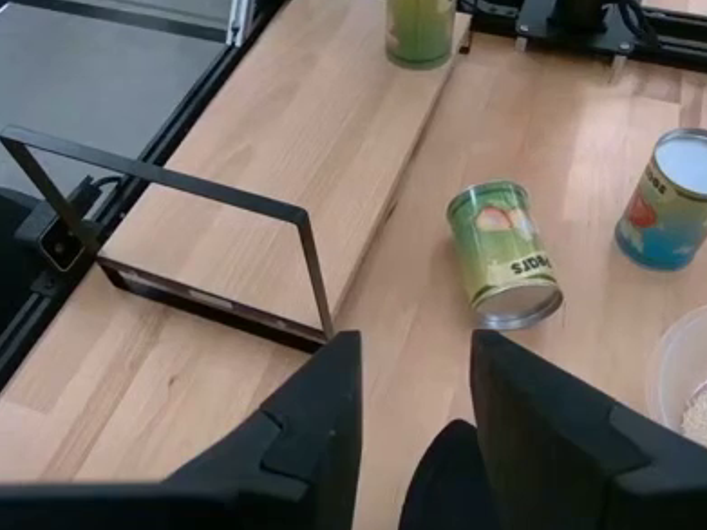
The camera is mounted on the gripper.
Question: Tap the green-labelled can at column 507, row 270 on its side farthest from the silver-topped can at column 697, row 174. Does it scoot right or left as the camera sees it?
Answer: right

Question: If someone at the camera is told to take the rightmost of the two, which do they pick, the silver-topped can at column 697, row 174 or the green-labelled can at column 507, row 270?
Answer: the silver-topped can

